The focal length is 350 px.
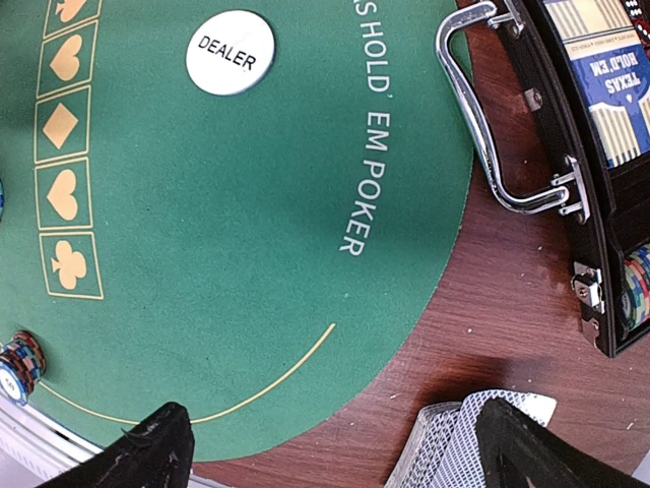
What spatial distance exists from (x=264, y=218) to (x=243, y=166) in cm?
2.8

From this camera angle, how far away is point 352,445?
19.3cm

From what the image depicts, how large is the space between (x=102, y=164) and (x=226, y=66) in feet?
0.304

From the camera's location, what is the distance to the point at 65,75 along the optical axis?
158mm

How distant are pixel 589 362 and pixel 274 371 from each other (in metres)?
0.207

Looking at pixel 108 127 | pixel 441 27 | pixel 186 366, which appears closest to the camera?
pixel 441 27

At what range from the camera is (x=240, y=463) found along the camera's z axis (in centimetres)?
20.1

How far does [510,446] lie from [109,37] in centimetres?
26.8

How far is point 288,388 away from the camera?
0.185 meters

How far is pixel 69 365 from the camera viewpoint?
0.195 m

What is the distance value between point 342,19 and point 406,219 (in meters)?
0.106

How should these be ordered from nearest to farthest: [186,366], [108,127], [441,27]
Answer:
[441,27] < [108,127] < [186,366]

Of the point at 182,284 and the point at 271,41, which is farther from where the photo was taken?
the point at 182,284

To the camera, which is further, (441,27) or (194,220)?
(194,220)

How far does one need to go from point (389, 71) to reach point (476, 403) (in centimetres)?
17.4

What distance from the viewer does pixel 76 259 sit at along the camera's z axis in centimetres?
17.9

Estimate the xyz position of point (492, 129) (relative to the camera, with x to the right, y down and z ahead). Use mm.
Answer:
(83, -57, 157)

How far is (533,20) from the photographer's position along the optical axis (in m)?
0.116

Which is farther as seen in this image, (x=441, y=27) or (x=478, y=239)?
(x=478, y=239)

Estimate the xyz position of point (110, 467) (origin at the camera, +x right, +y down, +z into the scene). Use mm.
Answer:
(-49, 50, 54)

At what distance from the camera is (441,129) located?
0.513 ft

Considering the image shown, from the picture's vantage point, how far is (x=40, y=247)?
7.06 inches

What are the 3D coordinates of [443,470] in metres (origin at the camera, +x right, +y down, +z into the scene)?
(0.065, 0.130, 0.160)
